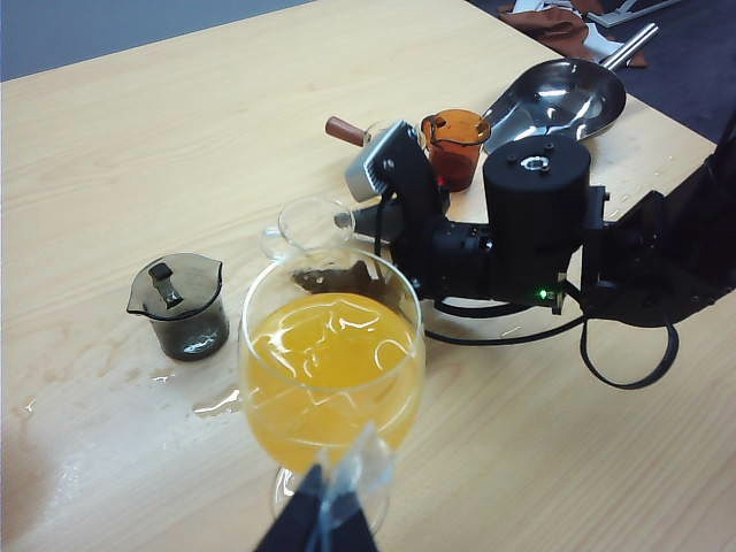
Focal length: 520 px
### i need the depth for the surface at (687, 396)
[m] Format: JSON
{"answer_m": 0.402}

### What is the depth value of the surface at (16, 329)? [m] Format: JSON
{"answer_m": 0.397}

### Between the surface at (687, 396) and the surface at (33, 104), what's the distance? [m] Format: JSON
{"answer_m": 0.696}

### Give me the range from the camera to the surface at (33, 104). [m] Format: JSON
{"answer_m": 0.573}

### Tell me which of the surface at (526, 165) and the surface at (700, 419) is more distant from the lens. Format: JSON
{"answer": "surface at (700, 419)"}

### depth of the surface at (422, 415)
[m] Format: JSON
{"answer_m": 0.376}

